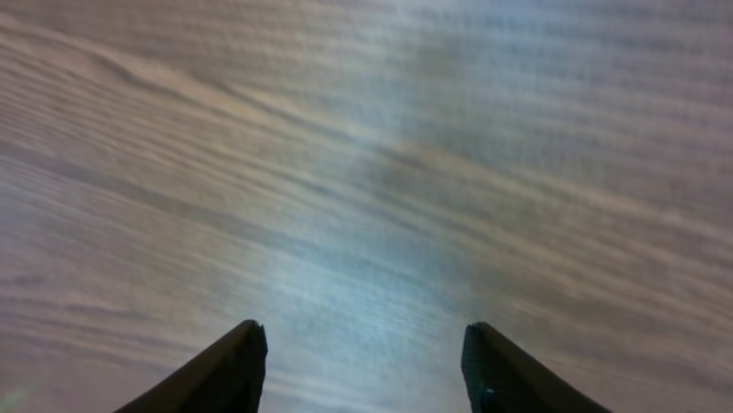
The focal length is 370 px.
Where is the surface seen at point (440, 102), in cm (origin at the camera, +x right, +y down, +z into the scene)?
(3.6, -4.8, 17.4)

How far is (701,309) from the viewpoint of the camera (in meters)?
0.181

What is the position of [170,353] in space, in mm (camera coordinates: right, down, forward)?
(-133, 103, 254)

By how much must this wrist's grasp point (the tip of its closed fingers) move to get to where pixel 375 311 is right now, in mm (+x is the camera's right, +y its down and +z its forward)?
(7, 26, 120)

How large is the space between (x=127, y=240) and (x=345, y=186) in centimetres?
14.6

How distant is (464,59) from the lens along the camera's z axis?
0.545ft

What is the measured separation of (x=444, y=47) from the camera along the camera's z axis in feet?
0.545

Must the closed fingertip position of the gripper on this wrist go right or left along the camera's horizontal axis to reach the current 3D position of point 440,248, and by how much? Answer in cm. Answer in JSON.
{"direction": "right", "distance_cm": 4.1}

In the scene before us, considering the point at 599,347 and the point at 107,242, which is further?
the point at 107,242

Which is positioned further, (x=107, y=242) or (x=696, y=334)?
(x=107, y=242)

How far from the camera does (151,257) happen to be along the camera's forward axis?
232 millimetres

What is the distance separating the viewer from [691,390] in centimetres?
19.5

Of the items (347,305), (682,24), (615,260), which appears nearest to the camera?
(682,24)

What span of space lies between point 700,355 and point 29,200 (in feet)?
1.300

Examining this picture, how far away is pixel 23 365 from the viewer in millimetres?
286

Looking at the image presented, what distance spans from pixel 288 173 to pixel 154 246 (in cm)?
10.4

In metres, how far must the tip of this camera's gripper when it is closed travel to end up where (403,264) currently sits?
0.110

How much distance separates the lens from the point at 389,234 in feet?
0.651

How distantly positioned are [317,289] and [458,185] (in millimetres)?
100

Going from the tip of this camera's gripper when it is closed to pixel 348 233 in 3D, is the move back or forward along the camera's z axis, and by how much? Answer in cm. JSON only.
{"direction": "forward", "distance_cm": 10.8}

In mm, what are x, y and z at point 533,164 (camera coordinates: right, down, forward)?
(80, -19, 174)

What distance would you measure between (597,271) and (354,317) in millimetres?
131

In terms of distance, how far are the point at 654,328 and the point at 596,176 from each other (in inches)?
3.48

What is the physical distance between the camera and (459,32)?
16.3cm

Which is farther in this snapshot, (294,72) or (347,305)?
(347,305)

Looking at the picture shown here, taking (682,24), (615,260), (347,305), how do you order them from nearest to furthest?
(682,24)
(615,260)
(347,305)

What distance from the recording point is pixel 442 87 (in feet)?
0.562
